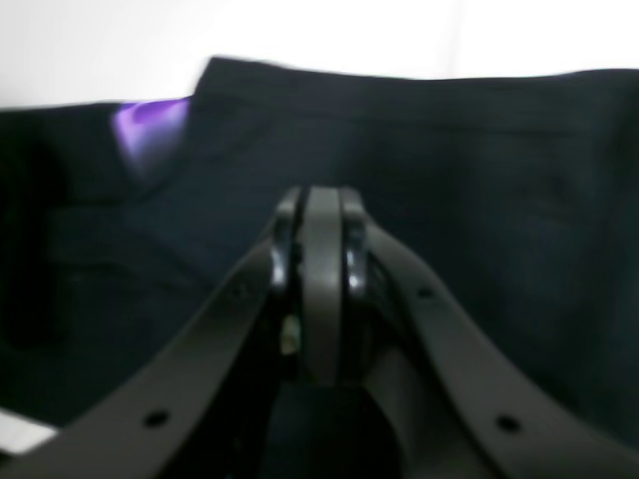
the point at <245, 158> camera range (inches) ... 8.5
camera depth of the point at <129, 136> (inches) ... 9.4
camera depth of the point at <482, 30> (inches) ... 7.0
